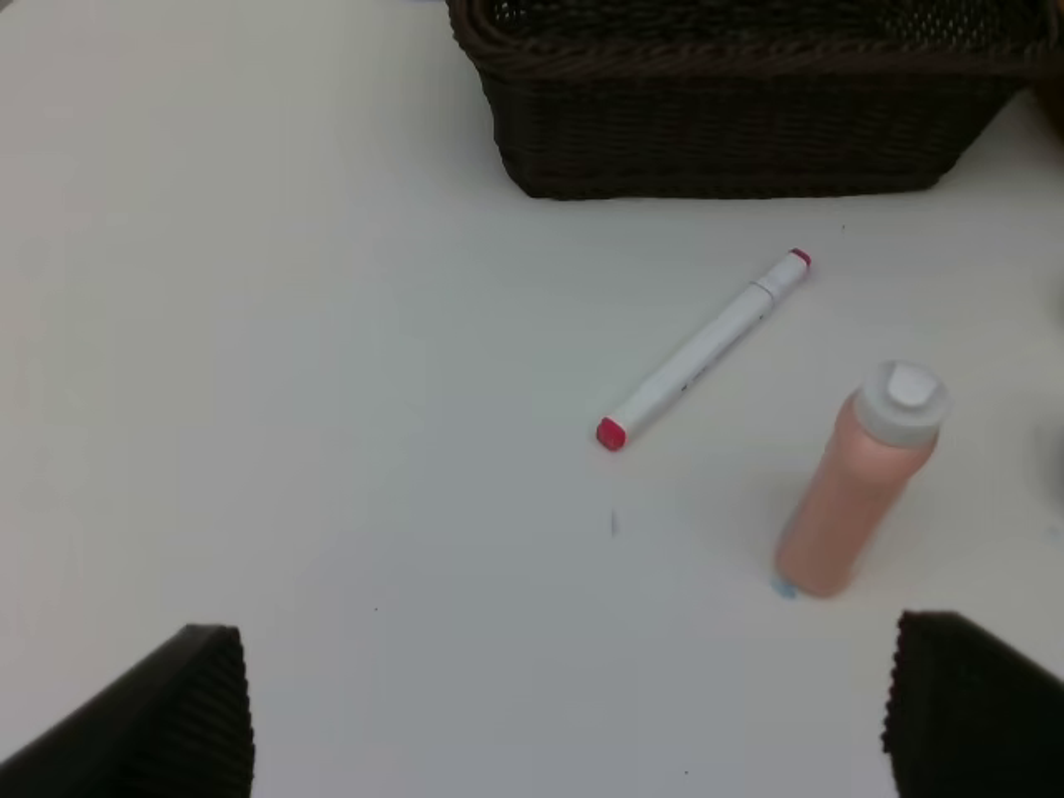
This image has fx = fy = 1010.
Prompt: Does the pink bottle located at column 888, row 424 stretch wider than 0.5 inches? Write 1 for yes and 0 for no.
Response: 1

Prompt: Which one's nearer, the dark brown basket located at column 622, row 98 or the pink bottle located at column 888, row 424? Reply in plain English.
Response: The pink bottle is in front.

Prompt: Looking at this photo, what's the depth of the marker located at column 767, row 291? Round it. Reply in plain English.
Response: Around 19 inches.

